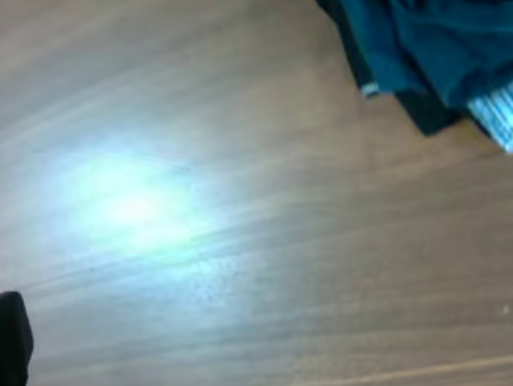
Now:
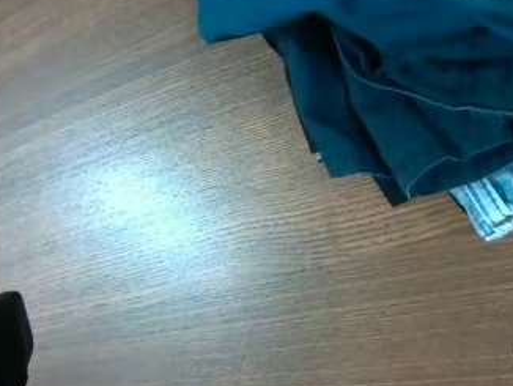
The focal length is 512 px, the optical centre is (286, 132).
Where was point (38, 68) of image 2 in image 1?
[109, 35]
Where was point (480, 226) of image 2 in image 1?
[501, 134]
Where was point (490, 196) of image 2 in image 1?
[509, 107]
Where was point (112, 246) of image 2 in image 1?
[172, 185]
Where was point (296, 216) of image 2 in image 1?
[340, 151]
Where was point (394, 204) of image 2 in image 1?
[425, 134]
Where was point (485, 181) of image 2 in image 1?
[505, 95]
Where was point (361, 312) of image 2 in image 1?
[395, 229]
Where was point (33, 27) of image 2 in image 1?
[106, 0]
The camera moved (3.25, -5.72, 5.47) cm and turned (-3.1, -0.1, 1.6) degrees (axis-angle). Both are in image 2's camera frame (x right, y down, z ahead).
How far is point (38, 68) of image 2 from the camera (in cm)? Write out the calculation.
Same point in image 1: (109, 35)
Lens distortion: small
With the camera's turn undone = (109, 35) rotated by (3.1, 0.1, -1.6) degrees = (105, 11)
Shift in x = 105 - 38 = 67 px
Pixels from centre = 105 - 286 = -181 px
Depth = (focal length * move right - pixels from centre * move ahead) / shift = (512 * 3.25 - (-181) * 5.47) / 67 = (1664 - (-990.07)) / 67 = 2654.07 / 67 = 39.6 cm
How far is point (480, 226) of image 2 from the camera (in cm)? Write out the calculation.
Same point in image 1: (501, 134)
Lens distortion: small
With the camera's turn undone = (501, 134) rotated by (3.1, 0.1, -1.6) degrees = (502, 100)
Shift in y = 100 - 226 = -126 px
Pixels from centre = 100 - 132 = -32 px
Depth = (focal length * move down - pixels from centre * move ahead) / shift = (512 * (-5.72) - (-32) * 5.47) / (-126) = (-2928.64 - (-175.04)) / (-126) = -2753.6 / (-126) = 21.9 cm
